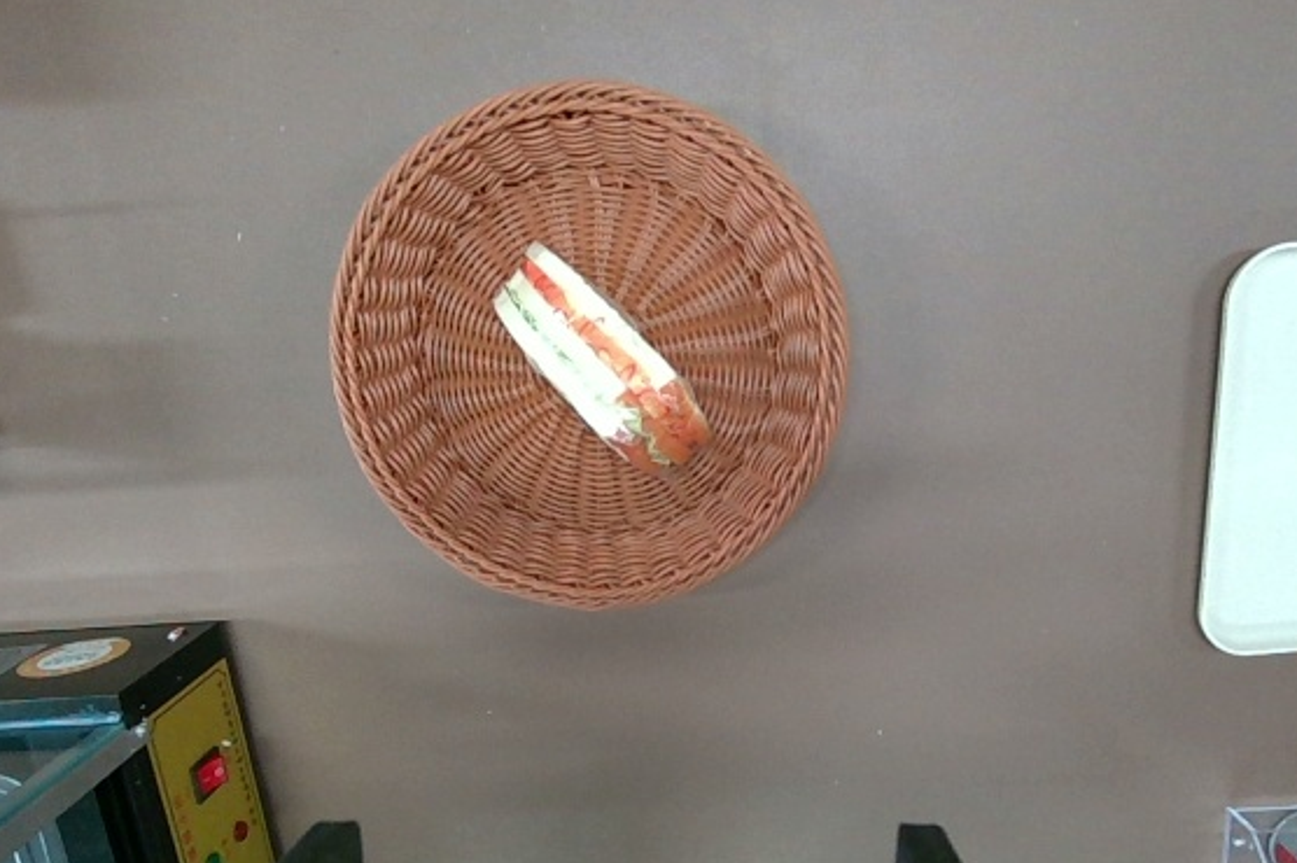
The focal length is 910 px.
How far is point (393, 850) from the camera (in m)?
0.674
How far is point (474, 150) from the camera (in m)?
0.493
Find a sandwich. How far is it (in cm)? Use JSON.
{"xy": [600, 362], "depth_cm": 46.8}
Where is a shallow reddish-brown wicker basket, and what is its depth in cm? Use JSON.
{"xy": [416, 465], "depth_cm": 55.3}
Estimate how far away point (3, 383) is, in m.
0.576
